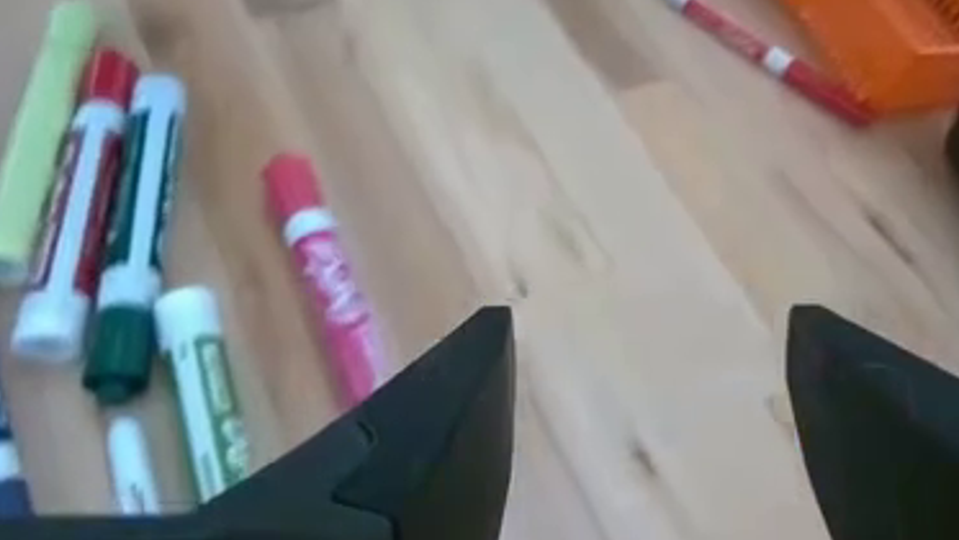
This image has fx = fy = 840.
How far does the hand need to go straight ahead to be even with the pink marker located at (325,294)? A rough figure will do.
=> Roughly 0.15 meters.
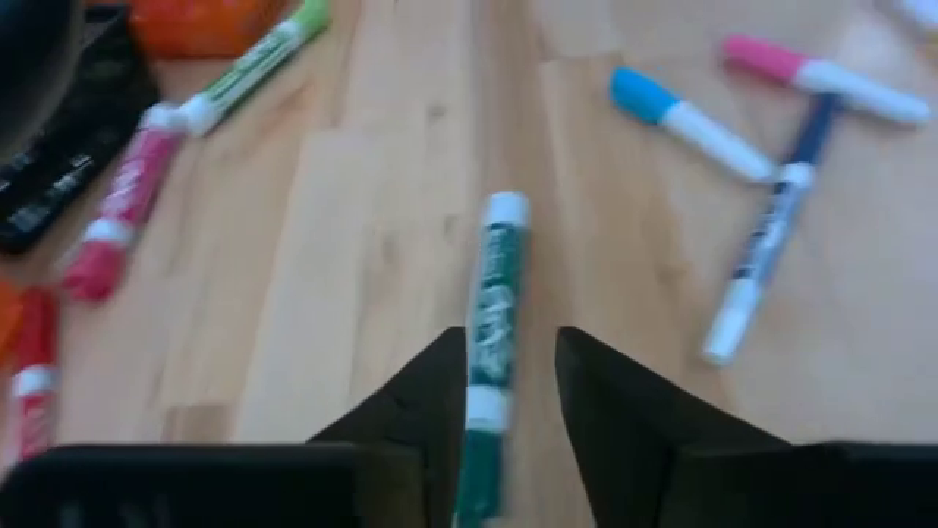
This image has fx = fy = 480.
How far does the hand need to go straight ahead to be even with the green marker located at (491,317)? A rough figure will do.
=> Roughly 0.05 meters.
